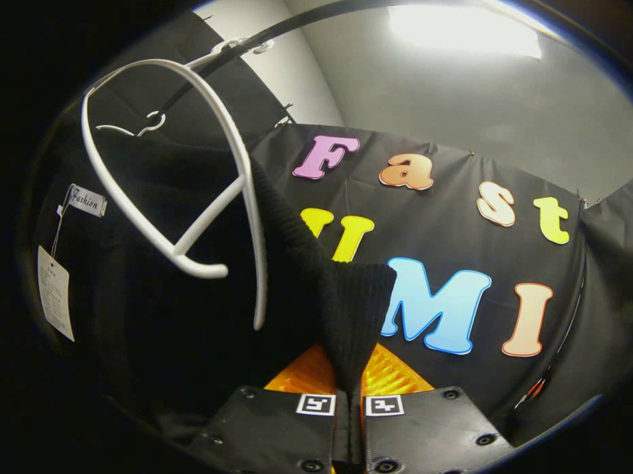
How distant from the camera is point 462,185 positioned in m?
0.72

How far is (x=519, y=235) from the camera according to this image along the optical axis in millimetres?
516

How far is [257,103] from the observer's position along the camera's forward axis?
1077 mm

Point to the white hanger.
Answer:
(184, 189)

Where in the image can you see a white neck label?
(82, 200)

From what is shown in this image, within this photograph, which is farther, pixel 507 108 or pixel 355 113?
pixel 355 113

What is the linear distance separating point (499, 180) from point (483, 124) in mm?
1810

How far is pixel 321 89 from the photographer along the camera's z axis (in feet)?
7.60

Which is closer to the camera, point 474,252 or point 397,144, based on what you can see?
point 474,252

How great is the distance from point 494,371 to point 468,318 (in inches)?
8.42

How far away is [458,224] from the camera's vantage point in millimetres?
632

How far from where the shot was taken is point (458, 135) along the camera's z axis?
197.9 centimetres

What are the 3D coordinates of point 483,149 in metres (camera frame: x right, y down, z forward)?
(1.988, -1.274, 1.879)

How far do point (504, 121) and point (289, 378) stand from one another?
278.4cm

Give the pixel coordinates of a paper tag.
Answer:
(55, 291)

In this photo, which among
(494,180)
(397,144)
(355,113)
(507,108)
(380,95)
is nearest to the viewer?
(494,180)

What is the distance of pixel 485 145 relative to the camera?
5.982 feet

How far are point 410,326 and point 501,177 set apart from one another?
0.84 m

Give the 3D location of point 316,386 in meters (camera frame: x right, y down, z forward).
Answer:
(-0.003, 0.075, 0.076)

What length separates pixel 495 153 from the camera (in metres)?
1.80
